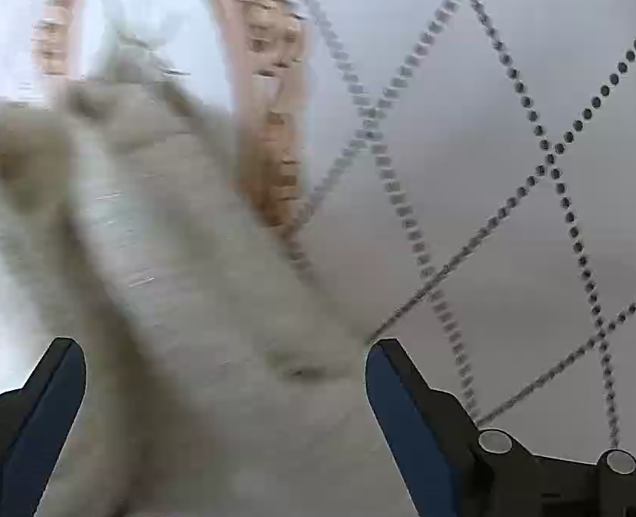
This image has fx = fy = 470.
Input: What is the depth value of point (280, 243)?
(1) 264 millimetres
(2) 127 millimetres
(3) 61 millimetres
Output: 1
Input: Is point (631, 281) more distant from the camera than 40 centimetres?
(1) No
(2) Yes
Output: 1
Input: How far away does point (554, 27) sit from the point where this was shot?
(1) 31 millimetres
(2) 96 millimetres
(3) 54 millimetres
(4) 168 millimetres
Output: 4
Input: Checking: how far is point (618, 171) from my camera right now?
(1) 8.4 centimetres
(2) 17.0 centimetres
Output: 2
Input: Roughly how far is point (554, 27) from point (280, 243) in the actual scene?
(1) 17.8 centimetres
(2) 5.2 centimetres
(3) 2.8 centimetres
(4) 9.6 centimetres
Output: 1
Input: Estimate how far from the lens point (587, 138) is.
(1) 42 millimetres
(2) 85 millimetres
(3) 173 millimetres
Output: 3
